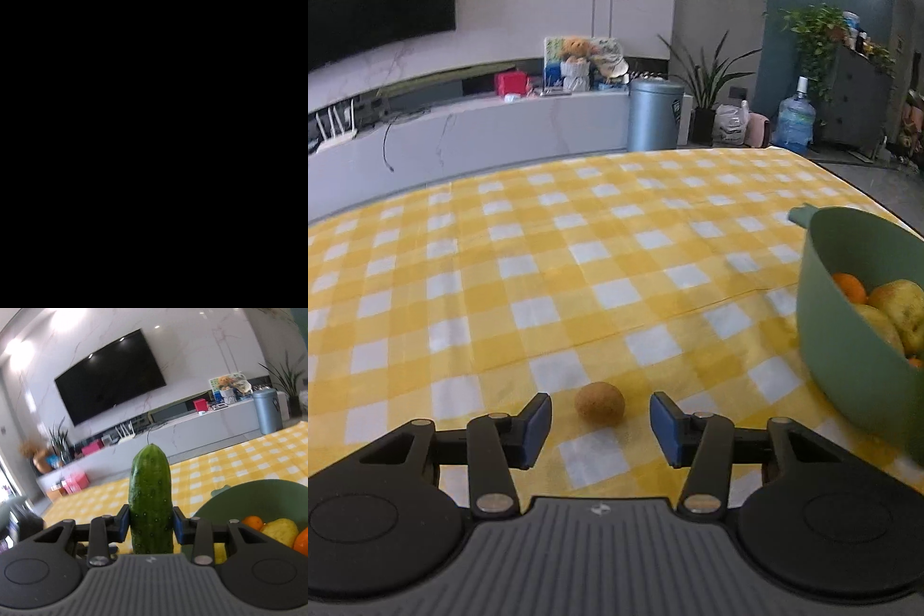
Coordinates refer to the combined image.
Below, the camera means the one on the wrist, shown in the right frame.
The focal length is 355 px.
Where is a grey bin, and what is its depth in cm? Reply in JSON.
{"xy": [655, 114], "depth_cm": 141.2}
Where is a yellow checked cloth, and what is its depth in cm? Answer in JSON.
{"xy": [503, 285], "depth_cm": 26.7}
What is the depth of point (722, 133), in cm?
190.1
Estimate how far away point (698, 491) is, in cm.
6.4
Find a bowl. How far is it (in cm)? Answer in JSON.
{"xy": [849, 332], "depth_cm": 14.5}
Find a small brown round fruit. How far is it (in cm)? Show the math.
Pixel: (599, 403)
Endpoints: (575, 407), (625, 402)
Size in pixels = sqrt((625 - 575)**2 + (407 - 402)**2) = 50 px
Actual size ~ 2.6 cm
Distance from the camera = focal length * actual size / size in pixels = 355 * 2.6 / 50 = 18.5 cm
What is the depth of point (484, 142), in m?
1.397
